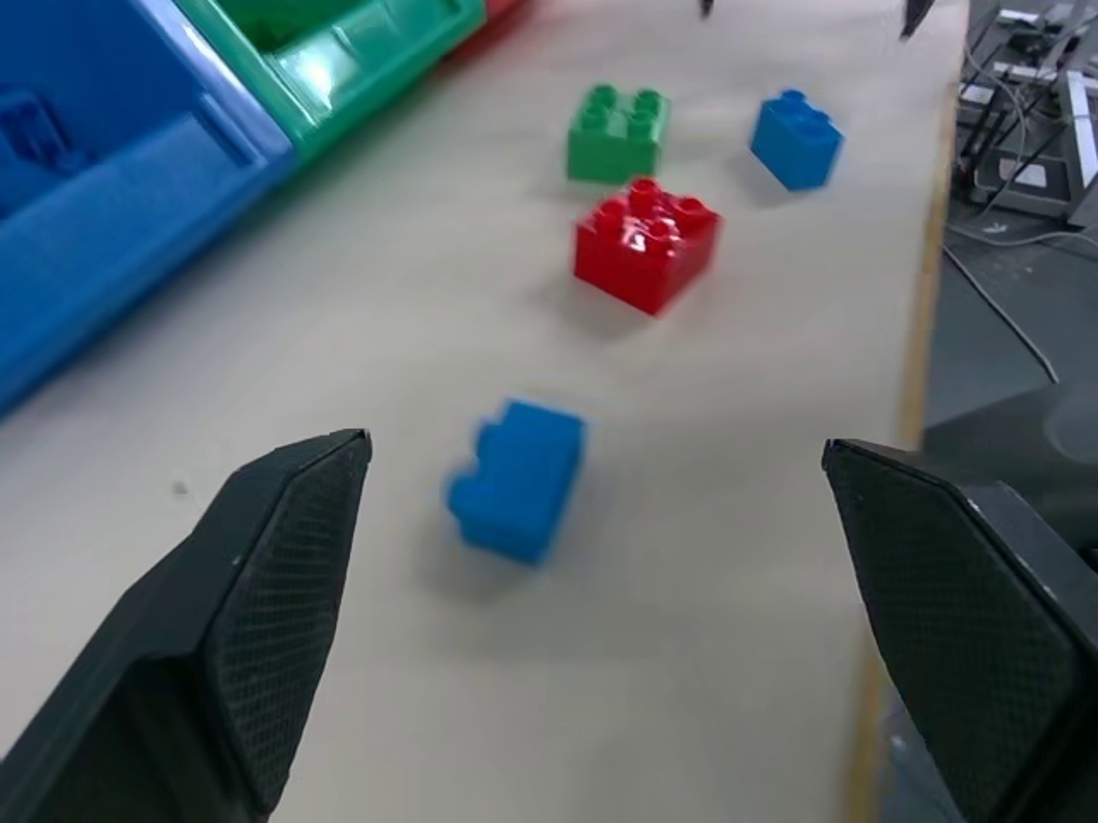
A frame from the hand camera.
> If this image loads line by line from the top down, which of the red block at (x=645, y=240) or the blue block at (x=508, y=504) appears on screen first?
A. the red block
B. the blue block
A
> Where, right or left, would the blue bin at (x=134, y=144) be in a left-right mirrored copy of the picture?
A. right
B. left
A
